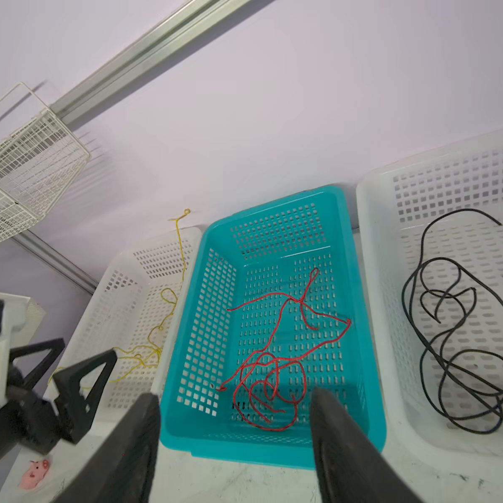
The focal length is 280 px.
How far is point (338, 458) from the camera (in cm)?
7.1
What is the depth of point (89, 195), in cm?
59.8
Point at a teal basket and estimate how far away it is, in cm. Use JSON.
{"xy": [212, 305], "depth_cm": 48.9}
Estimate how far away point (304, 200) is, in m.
0.474
